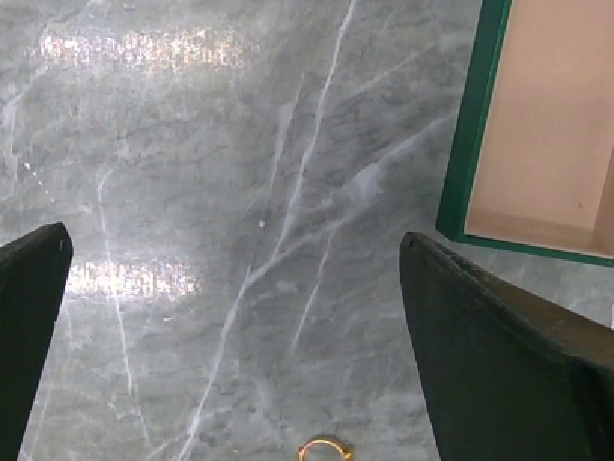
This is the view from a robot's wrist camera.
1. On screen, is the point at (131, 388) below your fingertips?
Yes.
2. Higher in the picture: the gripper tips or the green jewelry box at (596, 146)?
The green jewelry box at (596, 146) is higher in the picture.
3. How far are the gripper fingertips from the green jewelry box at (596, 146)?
The fingertips are 6.9in from the green jewelry box at (596, 146).
